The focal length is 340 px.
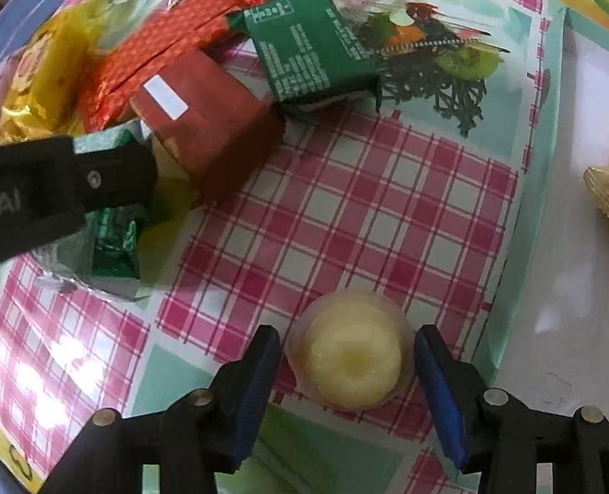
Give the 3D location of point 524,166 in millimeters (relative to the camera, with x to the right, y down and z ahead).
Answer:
(97, -37, 125)

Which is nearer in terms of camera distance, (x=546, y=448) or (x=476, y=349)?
(x=546, y=448)

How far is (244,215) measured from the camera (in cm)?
13.9

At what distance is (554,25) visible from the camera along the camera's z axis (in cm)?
11.2

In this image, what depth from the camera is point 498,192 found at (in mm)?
126

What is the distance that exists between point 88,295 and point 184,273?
58 millimetres

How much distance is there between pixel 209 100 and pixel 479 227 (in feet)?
0.398

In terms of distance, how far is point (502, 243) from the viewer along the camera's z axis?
0.400 ft

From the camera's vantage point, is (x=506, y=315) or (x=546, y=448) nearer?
(x=546, y=448)

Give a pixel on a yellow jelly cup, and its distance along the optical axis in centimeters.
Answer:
[351, 356], 10.4 centimeters

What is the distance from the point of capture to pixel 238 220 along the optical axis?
0.457 ft

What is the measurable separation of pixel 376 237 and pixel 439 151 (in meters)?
0.047

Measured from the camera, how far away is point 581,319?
0.108m

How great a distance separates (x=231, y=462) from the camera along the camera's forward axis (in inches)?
2.55

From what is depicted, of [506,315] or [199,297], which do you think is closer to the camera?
[506,315]

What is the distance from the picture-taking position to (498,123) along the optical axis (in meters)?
0.130

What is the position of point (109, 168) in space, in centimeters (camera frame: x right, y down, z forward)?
(-6.0, -2.3, 8.9)

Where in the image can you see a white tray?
(583, 380)
